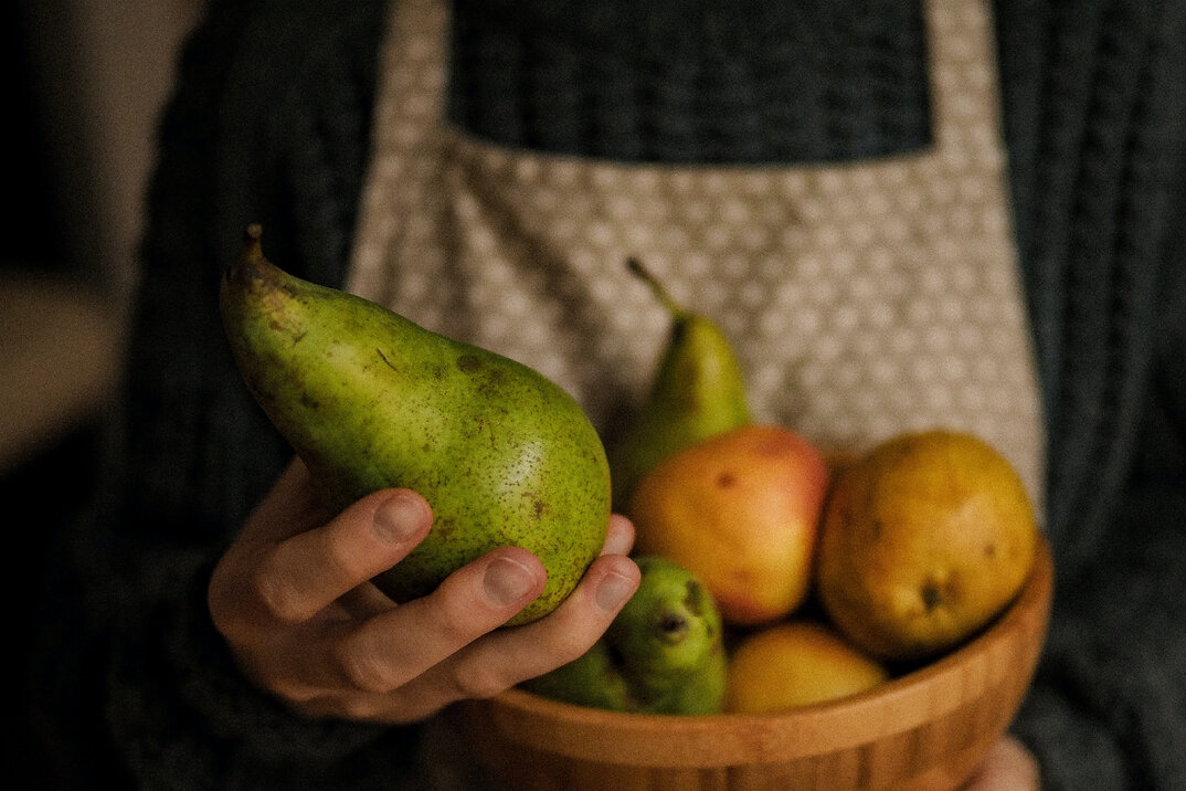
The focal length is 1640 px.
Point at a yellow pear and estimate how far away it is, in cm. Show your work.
Location: (922, 544)
Endpoints: (854, 642), (994, 449)
Size in pixels = √((994 − 854)² + (642 − 449)²) = 238 px
True size ≈ 8.1 cm
Depth = focal length × true size / size in pixels = 1640 × 8.1 / 238 = 55.8 cm
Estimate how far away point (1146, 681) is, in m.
0.687
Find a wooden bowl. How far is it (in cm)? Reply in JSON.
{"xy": [763, 762], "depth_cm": 50.2}
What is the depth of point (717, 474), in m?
0.575
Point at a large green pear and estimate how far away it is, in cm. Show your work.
Location: (420, 429)
Endpoints: (221, 289), (599, 548)
Size in pixels = √((599 − 221)² + (548 − 289)²) = 458 px
True size ≈ 12.8 cm
Depth = focal length × true size / size in pixels = 1640 × 12.8 / 458 = 45.8 cm
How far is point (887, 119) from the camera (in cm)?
70.0
